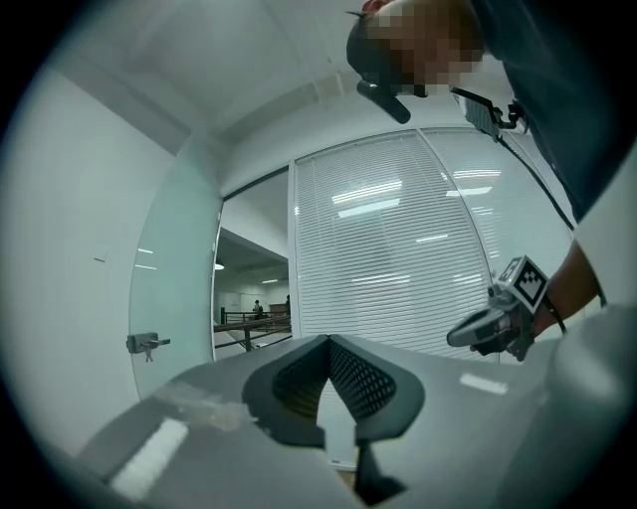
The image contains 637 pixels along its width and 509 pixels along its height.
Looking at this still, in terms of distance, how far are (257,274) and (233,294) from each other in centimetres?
92.1

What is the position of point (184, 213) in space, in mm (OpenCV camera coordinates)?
(-925, -293, 784)

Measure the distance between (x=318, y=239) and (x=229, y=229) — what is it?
1.450 m

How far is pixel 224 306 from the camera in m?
3.703

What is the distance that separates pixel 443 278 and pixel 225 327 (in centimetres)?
199.1

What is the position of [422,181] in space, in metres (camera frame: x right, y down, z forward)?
(0.652, -0.490, 0.811)

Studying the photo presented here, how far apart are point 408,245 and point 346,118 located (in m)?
1.284

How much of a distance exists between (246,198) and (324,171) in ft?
5.171

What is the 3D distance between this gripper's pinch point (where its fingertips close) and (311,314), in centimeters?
75.7

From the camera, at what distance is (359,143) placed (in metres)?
1.021

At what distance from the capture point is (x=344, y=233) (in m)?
0.885

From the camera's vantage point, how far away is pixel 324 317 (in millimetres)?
788

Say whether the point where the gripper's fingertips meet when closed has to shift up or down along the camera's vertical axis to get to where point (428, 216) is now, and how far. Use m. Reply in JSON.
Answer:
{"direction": "up", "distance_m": 0.290}

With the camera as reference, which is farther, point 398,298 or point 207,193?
point 207,193

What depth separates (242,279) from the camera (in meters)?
4.046

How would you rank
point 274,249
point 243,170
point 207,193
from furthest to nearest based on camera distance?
point 274,249 > point 243,170 > point 207,193

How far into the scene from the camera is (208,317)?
1070mm

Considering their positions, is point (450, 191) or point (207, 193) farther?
point (207, 193)

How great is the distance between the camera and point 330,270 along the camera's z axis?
849 mm

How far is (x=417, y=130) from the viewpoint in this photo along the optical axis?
0.862 m

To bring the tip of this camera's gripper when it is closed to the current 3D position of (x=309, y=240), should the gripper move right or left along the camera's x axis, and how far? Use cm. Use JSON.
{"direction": "left", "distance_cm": 9.0}

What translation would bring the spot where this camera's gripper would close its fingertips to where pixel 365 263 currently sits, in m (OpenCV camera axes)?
(0.231, -0.013, 0.693)

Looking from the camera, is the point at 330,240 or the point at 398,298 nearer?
the point at 398,298

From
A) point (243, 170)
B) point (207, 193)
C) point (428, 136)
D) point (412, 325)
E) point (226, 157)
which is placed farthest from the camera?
point (226, 157)

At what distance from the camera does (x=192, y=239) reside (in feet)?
2.963

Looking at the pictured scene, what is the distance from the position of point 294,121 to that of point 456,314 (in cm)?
222.9

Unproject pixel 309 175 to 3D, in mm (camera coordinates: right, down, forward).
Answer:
(-102, -642, 1098)
